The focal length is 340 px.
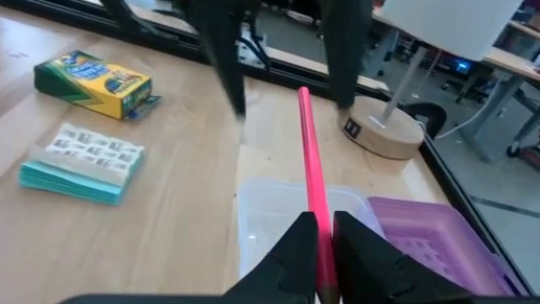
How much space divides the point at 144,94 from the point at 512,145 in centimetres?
342.7

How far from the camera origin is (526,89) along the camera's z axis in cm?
299.4

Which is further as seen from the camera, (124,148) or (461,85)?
(461,85)

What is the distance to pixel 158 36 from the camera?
0.56 metres

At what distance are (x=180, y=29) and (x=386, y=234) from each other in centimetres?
48.9

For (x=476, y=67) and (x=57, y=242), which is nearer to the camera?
(x=57, y=242)

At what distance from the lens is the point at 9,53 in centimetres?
43.8

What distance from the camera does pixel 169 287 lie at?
250 mm

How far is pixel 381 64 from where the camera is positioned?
299.1cm

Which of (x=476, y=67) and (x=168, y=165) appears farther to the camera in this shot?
(x=476, y=67)

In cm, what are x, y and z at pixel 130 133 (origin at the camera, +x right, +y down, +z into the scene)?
(-15.2, -2.0, 38.0)

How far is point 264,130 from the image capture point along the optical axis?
46.6 cm

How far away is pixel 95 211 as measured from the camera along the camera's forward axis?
11.27 inches

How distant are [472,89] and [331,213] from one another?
413.2 cm

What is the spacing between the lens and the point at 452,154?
2.61 meters

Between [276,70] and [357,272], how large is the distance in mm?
555

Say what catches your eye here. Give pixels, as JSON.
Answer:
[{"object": "clear box", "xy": [266, 223]}]

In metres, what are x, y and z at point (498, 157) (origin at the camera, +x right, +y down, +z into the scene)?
(2.007, 0.045, 2.841)
